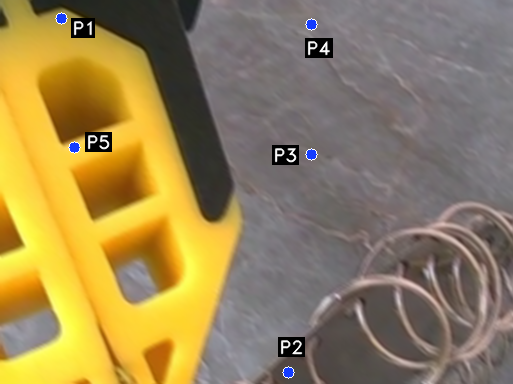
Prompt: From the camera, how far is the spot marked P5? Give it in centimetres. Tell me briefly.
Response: That's 9.4 centimetres.

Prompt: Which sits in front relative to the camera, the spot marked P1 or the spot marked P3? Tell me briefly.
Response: The spot marked P1 is nearer the lens.

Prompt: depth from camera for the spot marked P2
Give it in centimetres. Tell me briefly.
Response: 12.3 centimetres.

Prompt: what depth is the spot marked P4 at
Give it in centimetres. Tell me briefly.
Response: About 40.0 centimetres.

